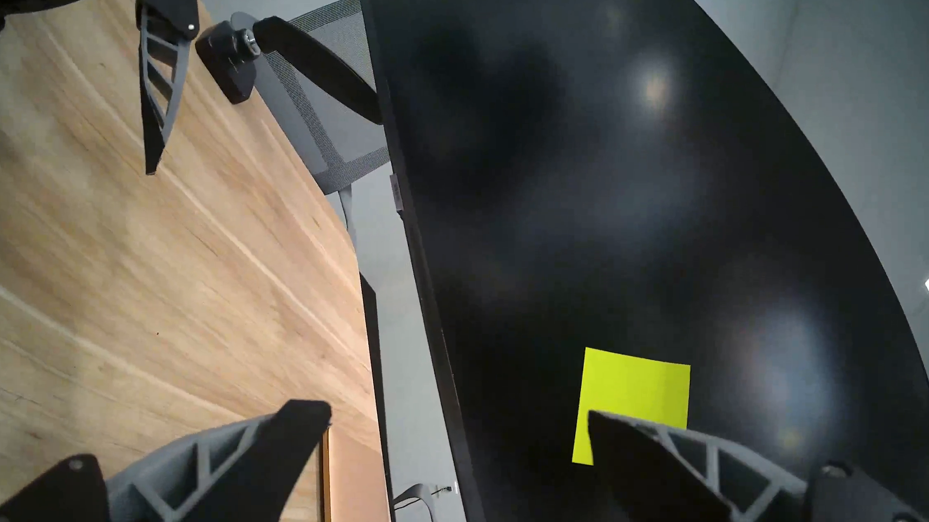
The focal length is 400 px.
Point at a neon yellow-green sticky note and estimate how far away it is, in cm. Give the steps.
Pixel: (629, 386)
Opposite edges: (579, 405), (687, 418)
Size in the image = √((687 − 579)² + (418 − 405)²) = 109 px
True size ≈ 7.4 cm
Depth = focal length × true size ÷ size in the image = 400 × 7.4 ÷ 109 = 27.2 cm
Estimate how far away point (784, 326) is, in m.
0.25
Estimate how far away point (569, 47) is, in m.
0.38
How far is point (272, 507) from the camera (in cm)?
7.6
